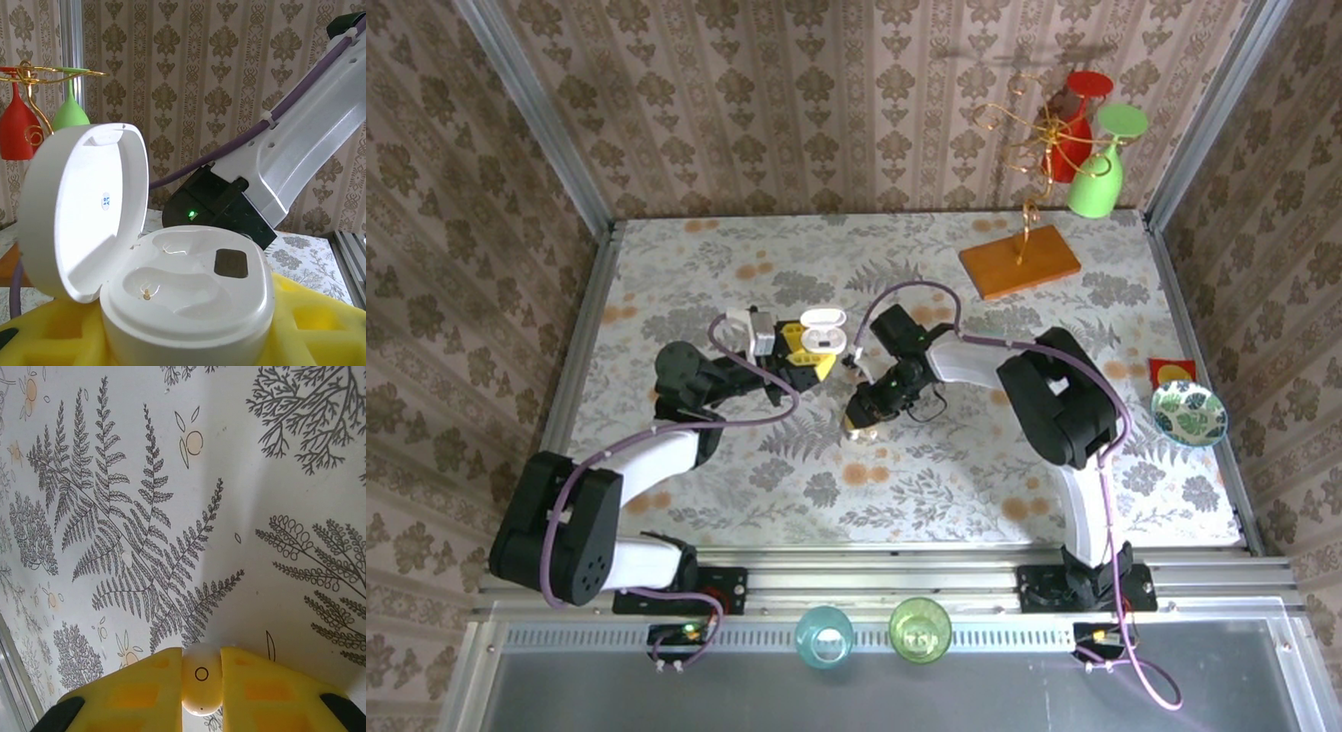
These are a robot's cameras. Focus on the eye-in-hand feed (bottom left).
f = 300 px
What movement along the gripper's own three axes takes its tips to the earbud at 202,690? In the end effector's own frame, reaching the earbud at 202,690 takes a move of 0mm to the right, 4mm down and 7mm back.
